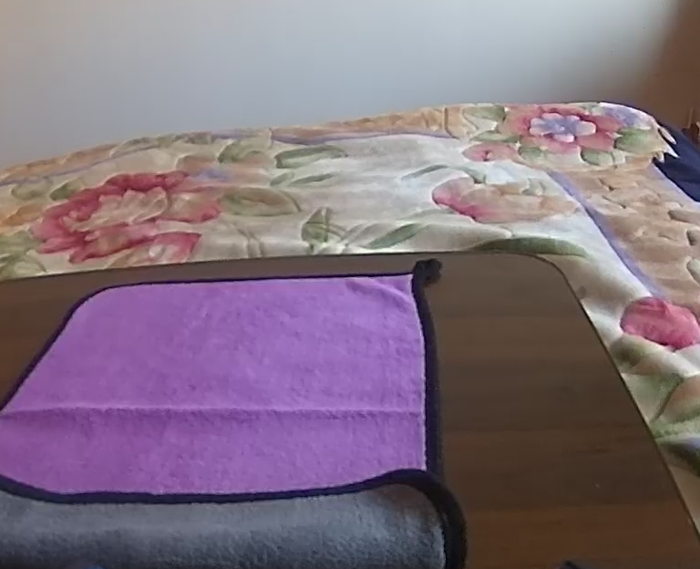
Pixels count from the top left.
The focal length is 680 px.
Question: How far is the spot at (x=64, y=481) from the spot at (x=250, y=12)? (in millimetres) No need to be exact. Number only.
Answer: 1545

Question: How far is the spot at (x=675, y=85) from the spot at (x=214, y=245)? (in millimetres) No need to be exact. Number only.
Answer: 1556

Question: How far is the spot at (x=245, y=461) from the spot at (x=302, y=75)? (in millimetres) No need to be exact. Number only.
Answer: 1512

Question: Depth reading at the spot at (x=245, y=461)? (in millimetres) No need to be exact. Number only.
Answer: 350

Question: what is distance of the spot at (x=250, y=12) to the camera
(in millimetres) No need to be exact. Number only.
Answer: 1644

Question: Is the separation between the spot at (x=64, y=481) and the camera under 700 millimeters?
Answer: Yes

